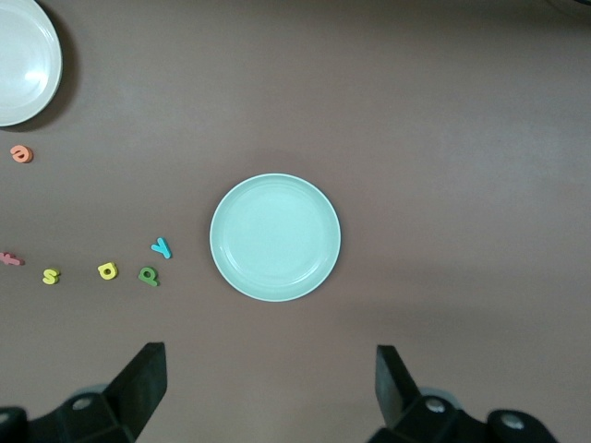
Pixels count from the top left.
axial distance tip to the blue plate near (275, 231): 404mm
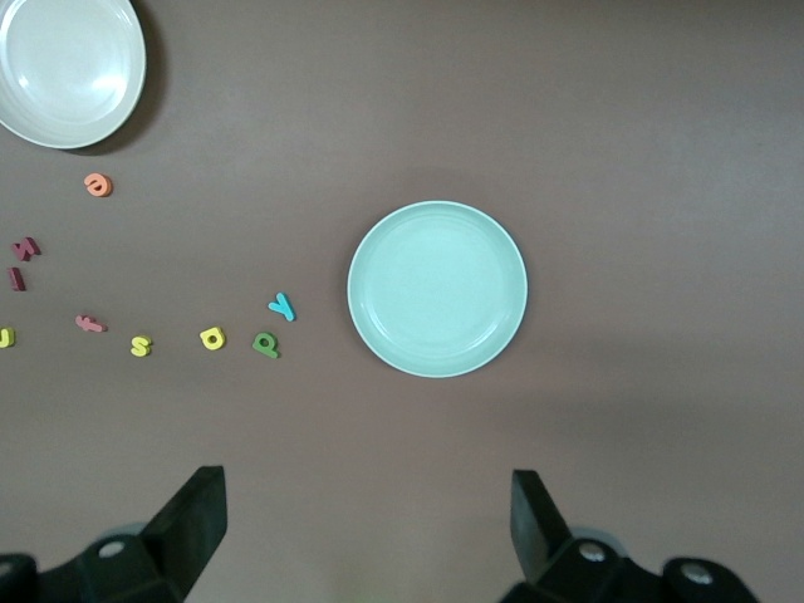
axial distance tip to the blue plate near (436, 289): 402mm
